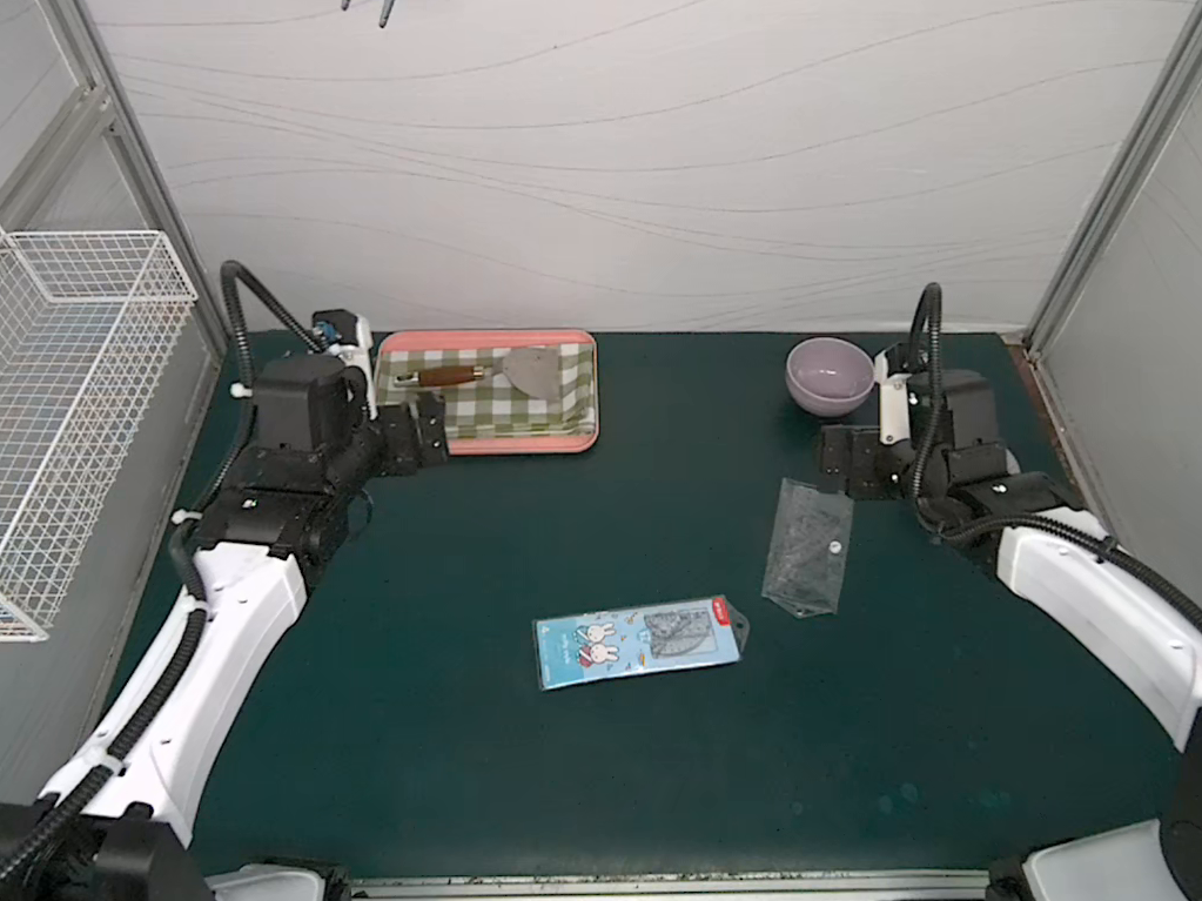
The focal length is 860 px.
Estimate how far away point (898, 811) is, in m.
0.835
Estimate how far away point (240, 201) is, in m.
1.073
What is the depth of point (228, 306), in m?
0.586
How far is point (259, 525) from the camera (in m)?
0.563
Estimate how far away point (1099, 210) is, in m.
1.094
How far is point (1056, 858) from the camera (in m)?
0.630
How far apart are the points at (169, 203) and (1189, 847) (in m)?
1.159
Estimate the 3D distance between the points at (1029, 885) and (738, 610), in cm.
38.0
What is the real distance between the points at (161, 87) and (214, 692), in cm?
77.0
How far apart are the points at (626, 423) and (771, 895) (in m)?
0.561
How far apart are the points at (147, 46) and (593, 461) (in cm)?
68.9
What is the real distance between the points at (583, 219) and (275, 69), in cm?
40.0
